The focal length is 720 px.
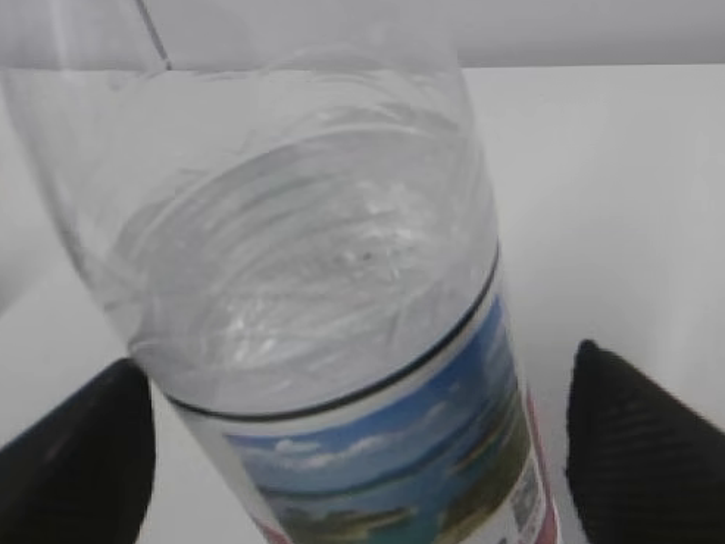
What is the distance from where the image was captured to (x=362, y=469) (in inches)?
4.52

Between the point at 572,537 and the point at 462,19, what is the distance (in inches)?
11.92

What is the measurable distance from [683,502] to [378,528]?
0.184 feet

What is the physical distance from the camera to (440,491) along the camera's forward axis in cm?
12.4

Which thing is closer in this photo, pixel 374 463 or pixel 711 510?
pixel 711 510

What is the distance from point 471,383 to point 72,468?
0.060m

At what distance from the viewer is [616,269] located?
0.917 ft

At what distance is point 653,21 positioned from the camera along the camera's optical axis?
371 millimetres

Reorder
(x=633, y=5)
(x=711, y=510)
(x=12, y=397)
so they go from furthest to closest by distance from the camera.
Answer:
1. (x=633, y=5)
2. (x=12, y=397)
3. (x=711, y=510)

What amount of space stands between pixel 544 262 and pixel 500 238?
25mm

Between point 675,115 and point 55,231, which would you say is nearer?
point 675,115

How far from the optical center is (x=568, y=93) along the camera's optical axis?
380 millimetres

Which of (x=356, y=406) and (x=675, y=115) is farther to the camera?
(x=675, y=115)

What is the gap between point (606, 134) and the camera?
34.6cm

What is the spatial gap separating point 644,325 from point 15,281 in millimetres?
315

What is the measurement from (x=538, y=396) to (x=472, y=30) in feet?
0.821

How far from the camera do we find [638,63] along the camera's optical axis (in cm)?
39.1

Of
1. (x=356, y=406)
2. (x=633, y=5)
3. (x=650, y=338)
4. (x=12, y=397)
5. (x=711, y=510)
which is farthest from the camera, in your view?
(x=633, y=5)

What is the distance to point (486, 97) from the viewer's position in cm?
40.0

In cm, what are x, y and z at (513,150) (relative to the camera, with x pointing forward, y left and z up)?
(35.6, -7.5, 6.0)

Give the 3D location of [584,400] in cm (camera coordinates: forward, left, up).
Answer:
(10.8, -3.3, -1.9)

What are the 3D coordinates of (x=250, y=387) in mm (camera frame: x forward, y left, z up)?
(107, 16, -17)

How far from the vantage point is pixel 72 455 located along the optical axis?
87mm
